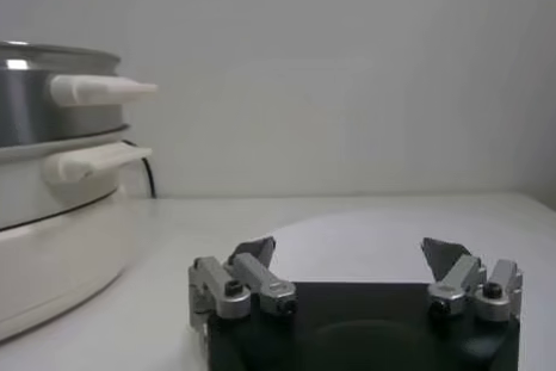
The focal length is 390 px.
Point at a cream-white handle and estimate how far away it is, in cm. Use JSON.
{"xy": [76, 90], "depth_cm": 29.4}
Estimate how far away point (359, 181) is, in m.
0.675
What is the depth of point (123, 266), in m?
0.388
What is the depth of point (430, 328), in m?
0.136
